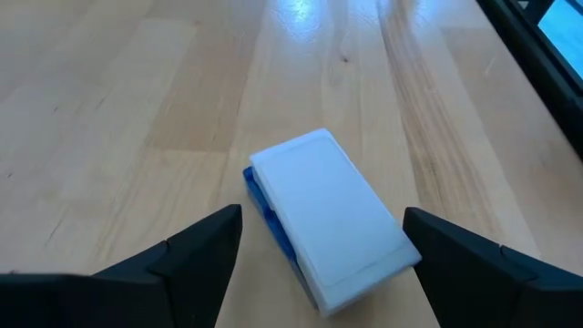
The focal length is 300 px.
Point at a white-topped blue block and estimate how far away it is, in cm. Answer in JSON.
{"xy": [328, 214], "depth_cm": 10.0}
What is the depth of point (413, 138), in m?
0.165
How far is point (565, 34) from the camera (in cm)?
22.9
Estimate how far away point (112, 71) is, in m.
0.196
